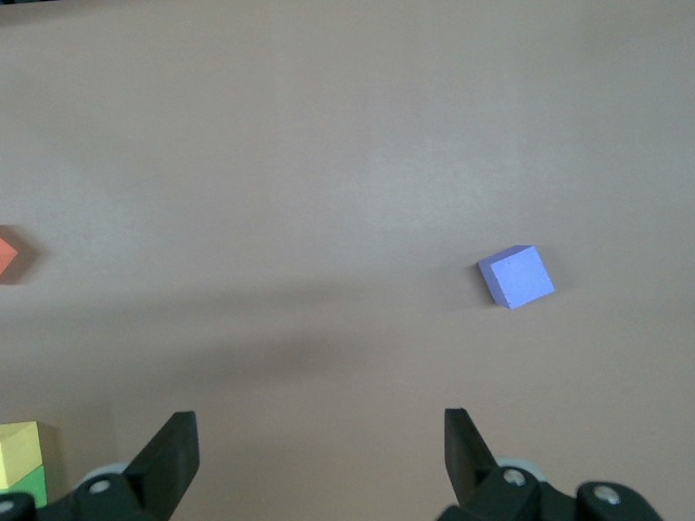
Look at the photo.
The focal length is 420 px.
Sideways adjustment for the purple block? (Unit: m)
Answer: 0.214 right
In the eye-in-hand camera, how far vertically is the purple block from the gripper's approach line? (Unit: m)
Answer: 0.005 up
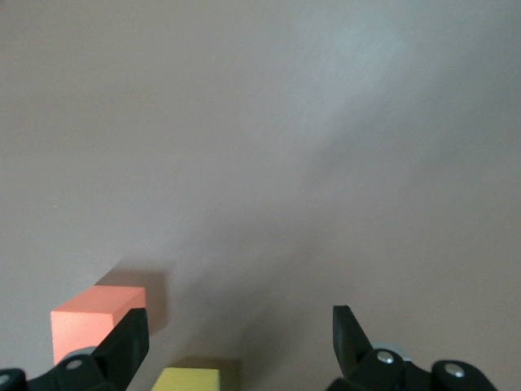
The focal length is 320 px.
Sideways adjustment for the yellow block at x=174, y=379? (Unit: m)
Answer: 0.080 left
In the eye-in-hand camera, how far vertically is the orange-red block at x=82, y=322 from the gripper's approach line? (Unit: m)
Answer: 0.065 down
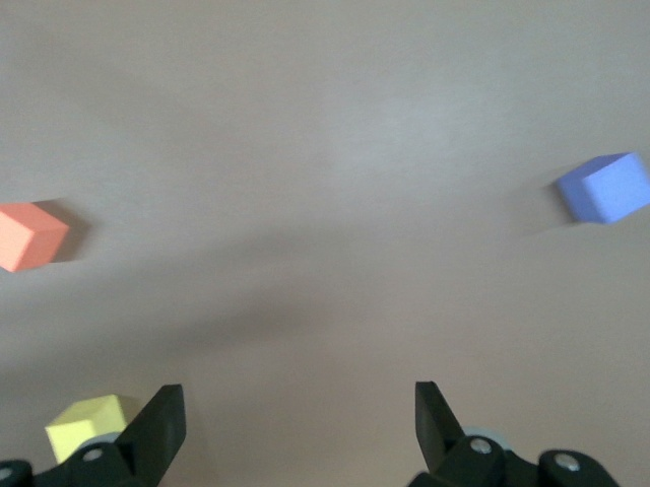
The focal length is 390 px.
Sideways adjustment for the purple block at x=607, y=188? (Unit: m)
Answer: 0.327 right
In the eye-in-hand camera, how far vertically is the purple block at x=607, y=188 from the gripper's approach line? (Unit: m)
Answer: 0.091 up
